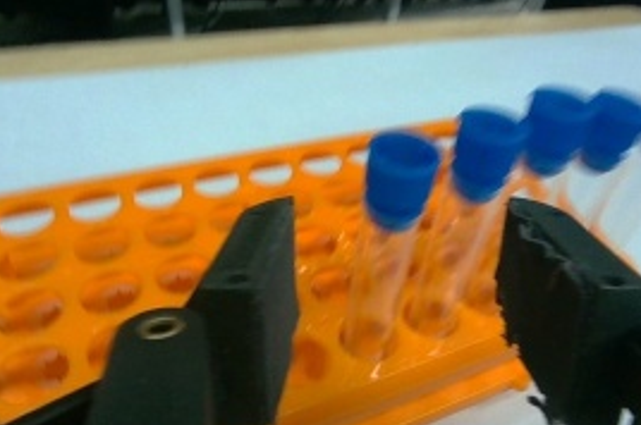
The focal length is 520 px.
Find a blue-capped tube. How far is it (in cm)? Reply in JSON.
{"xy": [403, 163], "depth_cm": 10.8}
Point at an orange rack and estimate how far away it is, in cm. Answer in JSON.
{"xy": [8, 280], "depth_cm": 16.7}
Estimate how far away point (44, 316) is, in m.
0.160
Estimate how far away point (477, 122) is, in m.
0.120
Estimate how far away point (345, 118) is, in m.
0.350
